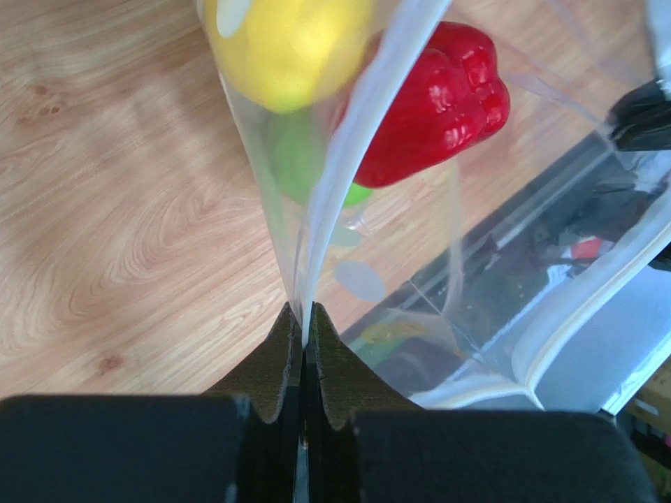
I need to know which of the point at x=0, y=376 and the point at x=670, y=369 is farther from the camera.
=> The point at x=670, y=369
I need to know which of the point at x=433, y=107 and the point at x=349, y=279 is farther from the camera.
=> The point at x=349, y=279
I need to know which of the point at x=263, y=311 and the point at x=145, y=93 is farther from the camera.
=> The point at x=263, y=311
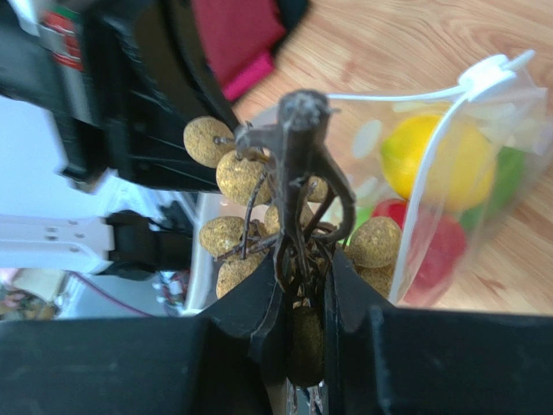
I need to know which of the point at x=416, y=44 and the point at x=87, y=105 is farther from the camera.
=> The point at x=416, y=44
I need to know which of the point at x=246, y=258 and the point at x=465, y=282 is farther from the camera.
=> The point at x=465, y=282
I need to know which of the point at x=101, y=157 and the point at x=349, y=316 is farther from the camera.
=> The point at x=101, y=157
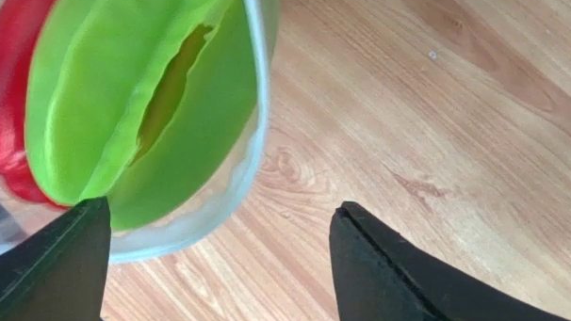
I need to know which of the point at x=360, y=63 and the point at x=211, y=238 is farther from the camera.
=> The point at x=211, y=238
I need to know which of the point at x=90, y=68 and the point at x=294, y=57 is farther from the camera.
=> The point at x=294, y=57
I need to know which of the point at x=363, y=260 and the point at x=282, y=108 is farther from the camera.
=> The point at x=282, y=108
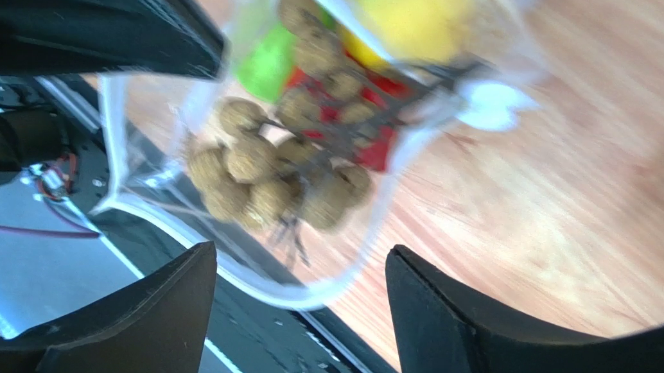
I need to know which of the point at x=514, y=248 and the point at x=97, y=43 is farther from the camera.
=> The point at x=514, y=248
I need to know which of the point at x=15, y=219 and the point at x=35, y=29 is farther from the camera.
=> The point at x=15, y=219
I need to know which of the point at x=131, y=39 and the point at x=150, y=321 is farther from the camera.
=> The point at x=131, y=39
